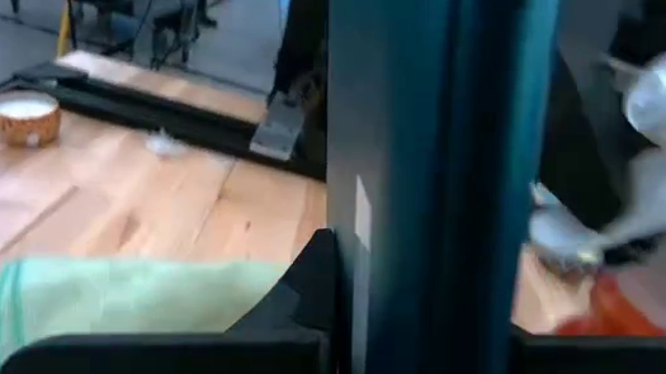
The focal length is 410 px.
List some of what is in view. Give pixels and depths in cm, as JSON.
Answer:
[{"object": "cloth", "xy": [124, 298], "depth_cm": 23.7}, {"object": "tablet", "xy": [447, 140], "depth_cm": 4.4}]

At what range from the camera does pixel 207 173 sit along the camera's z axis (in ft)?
1.535

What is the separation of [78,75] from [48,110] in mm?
135

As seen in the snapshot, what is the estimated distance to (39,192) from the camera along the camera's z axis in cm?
36.9

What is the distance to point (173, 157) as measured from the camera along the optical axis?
0.474m

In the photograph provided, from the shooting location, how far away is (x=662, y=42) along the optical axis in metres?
0.160

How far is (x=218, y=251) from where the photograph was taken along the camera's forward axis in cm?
37.0

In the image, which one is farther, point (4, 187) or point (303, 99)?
point (303, 99)

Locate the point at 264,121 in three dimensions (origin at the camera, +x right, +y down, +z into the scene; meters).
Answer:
(-0.096, -0.092, 0.567)

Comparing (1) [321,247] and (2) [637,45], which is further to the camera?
(2) [637,45]

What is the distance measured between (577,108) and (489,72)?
0.109 metres

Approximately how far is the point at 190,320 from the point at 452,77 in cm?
24.0

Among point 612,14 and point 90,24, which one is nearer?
point 612,14

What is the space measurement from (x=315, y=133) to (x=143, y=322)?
12.99 inches

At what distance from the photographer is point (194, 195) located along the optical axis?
42.7 cm

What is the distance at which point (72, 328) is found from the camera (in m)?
0.223

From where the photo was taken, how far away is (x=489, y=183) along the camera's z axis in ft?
0.145

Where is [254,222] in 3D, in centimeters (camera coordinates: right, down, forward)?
(-8.1, 3.6, 41.8)
